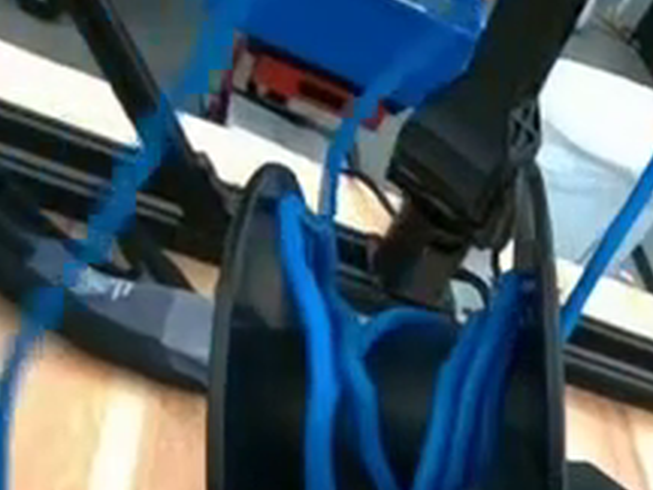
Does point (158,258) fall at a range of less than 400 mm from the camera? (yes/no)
no

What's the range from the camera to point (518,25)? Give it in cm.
~54.9 cm

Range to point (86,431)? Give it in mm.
~491 mm

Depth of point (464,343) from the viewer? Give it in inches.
~4.7 in

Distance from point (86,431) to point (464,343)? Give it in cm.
~40.3 cm

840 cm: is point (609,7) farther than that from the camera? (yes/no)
no

